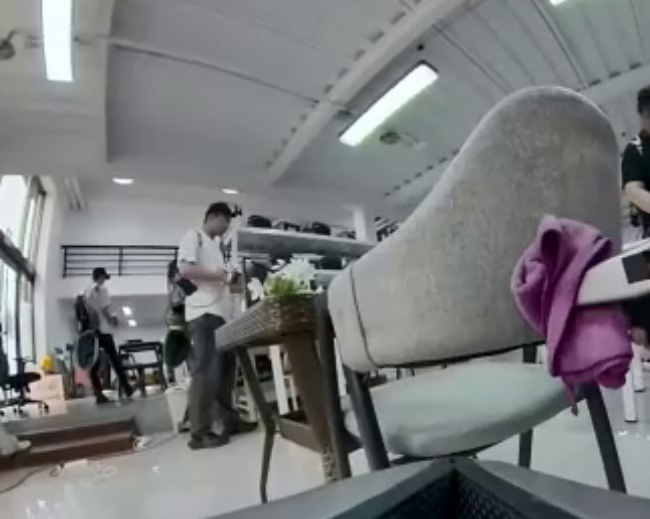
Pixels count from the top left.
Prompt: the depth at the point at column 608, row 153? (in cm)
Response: 25.7cm

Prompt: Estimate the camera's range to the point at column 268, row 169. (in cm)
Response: 422.7cm

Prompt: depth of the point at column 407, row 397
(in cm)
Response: 51.2cm

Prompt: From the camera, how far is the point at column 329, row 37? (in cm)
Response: 236.7cm

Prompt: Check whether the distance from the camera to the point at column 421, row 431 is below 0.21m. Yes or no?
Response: no

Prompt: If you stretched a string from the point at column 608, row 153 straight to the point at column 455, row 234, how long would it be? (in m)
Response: 0.240m

